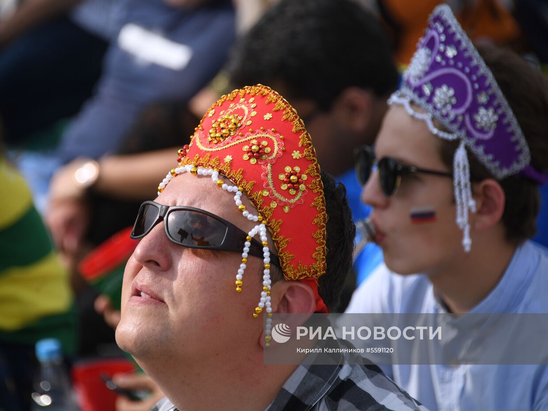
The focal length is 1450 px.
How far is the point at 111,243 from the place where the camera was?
667 centimetres

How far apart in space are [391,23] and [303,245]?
6012mm

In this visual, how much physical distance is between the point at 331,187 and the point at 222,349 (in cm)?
56

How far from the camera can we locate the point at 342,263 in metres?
3.81

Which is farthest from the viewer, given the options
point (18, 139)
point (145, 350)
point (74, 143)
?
point (18, 139)

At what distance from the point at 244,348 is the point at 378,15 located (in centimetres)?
617

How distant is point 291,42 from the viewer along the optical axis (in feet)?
22.9

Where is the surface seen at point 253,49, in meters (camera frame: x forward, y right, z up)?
(7.04, -0.10, 0.76)

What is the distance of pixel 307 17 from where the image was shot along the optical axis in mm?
7115

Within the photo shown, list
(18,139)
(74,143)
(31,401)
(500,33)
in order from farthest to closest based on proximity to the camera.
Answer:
1. (18,139)
2. (74,143)
3. (500,33)
4. (31,401)

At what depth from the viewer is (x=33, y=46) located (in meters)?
12.2

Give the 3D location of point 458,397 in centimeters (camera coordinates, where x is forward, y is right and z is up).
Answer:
(475, 60, -63)

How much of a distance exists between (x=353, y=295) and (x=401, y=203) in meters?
0.89

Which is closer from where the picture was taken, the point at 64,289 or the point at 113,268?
the point at 113,268

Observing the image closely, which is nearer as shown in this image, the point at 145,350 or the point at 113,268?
the point at 145,350

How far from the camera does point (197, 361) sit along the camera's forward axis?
3.39 metres

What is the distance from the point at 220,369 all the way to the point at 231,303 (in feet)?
0.56

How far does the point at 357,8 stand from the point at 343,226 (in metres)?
3.71

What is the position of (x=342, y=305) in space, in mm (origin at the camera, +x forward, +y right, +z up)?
(6123, 291, -421)

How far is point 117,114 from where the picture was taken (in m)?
10.6

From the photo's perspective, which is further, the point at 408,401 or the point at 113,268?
the point at 113,268

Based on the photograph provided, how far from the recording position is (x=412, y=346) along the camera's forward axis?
5.22 m

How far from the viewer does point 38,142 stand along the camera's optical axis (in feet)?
41.2
